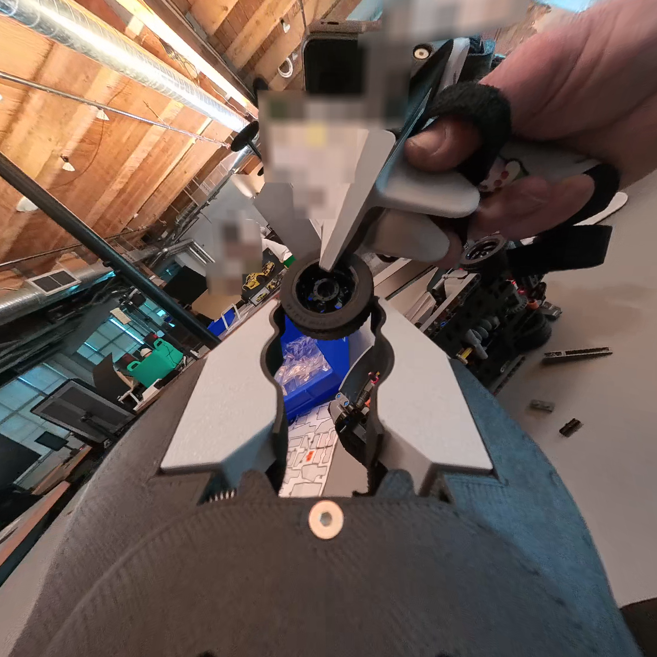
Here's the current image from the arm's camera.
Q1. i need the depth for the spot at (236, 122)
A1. It's about 462.0 cm away.

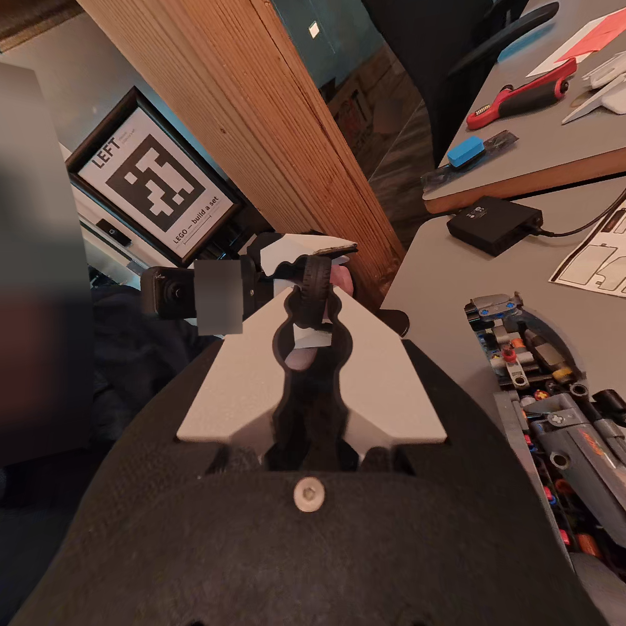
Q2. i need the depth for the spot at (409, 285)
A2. It's about 43.0 cm away.

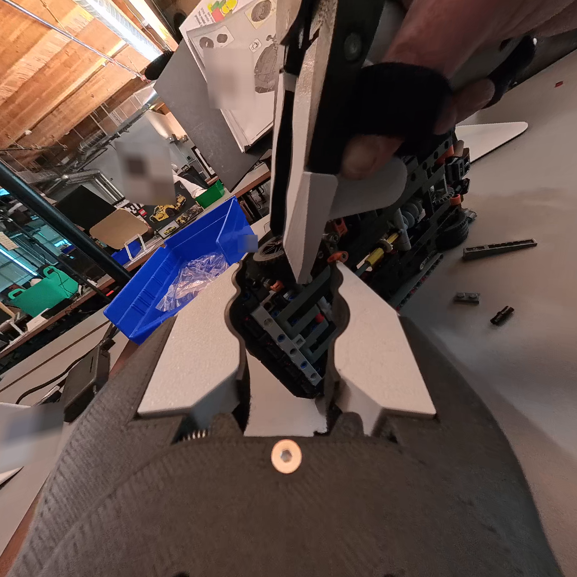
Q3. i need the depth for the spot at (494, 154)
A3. It's about 32.2 cm away.

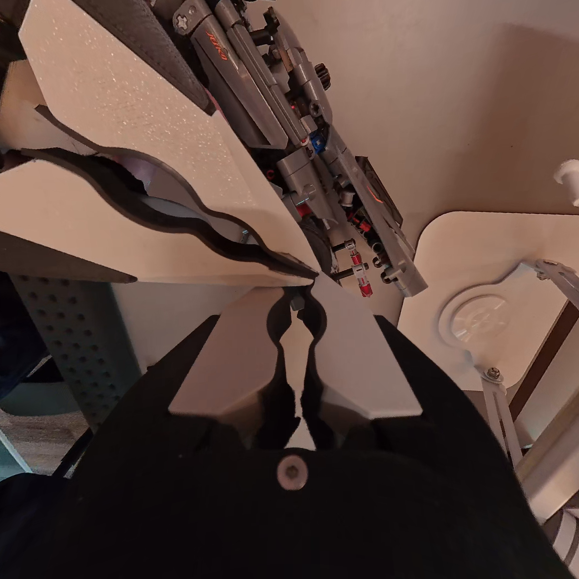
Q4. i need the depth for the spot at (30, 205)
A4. It's about 7.7 cm away.

